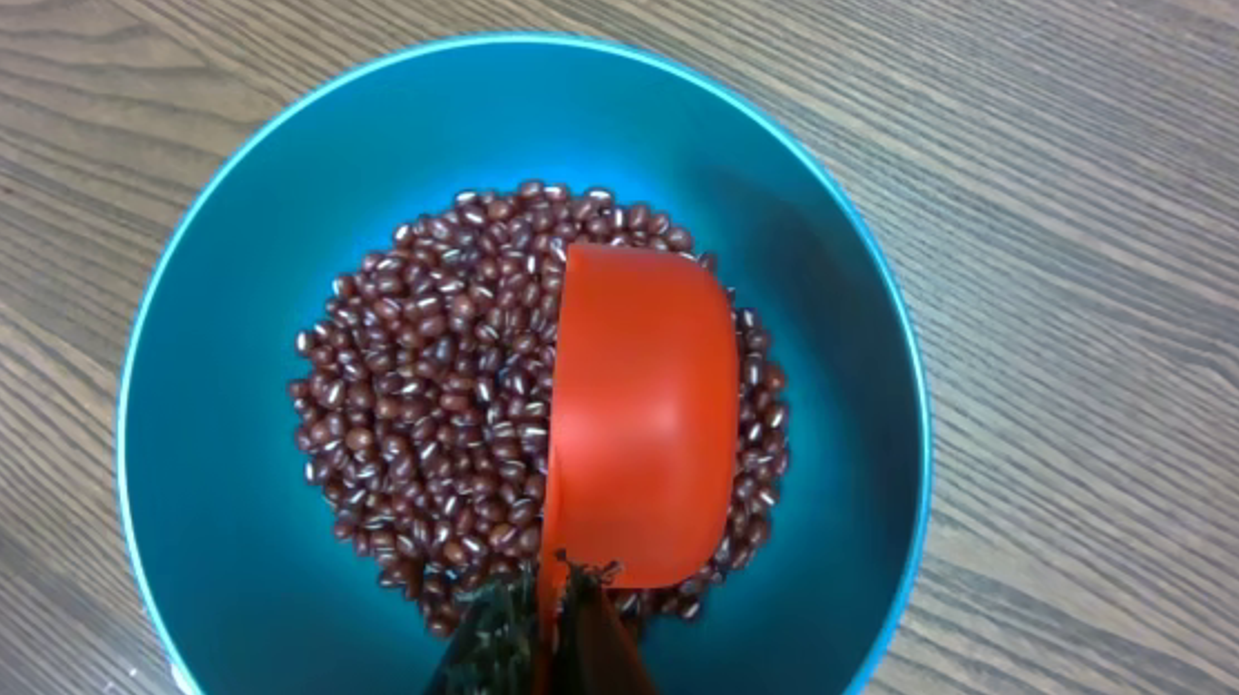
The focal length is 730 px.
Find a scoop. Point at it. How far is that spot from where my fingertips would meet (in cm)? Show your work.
Where the fingertips would meet: at (558, 614), depth ≈ 9.5 cm
Scoop: at (647, 355), depth ≈ 11.0 cm
Ahead = object depth - fingertip depth = 11.0 - 9.5 = 1.5 cm
Right of the fingertips ≈ 1.4 cm
Down from the fingertips ≈ -3.4 cm
Total distance = √(ahead² + right² + down²) = √(1.5² + 1.4² + (-3.4)²) = 4.0 cm
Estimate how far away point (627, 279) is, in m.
0.119
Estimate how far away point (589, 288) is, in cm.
11.6
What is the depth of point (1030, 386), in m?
0.226
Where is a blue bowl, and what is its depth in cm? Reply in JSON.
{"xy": [489, 110], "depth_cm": 16.9}
